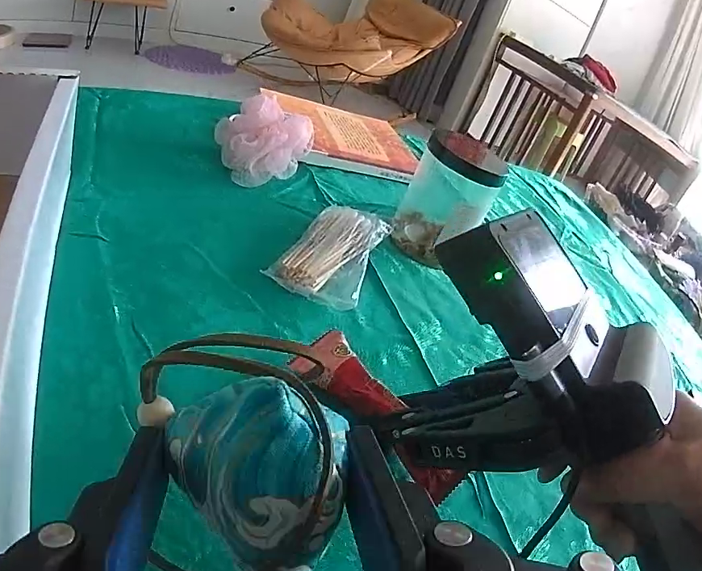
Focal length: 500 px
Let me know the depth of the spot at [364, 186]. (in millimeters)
Approximately 581 millimeters.
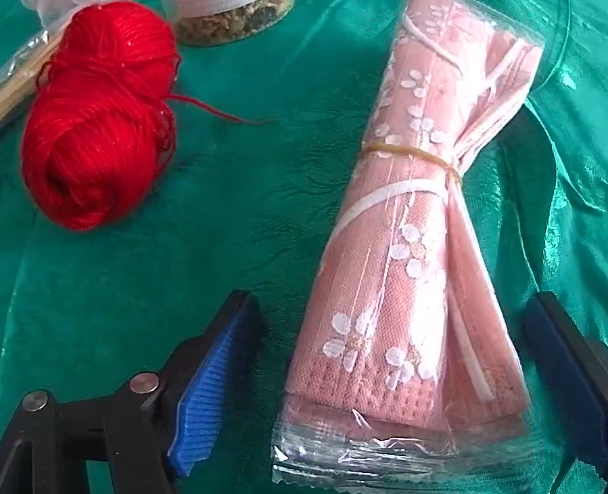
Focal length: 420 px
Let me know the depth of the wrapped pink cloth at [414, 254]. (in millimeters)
Approximately 94 millimeters.
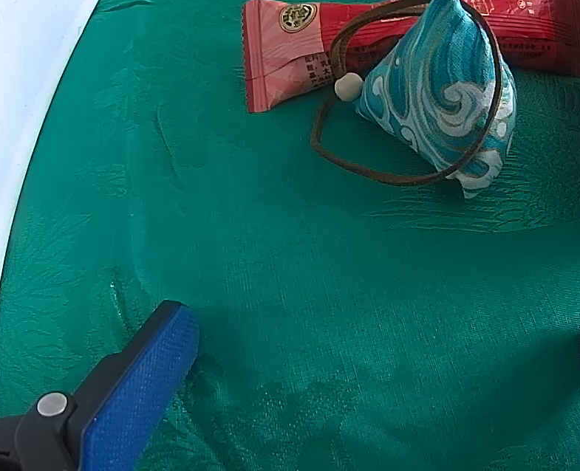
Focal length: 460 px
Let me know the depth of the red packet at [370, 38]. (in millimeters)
Approximately 133 millimeters.
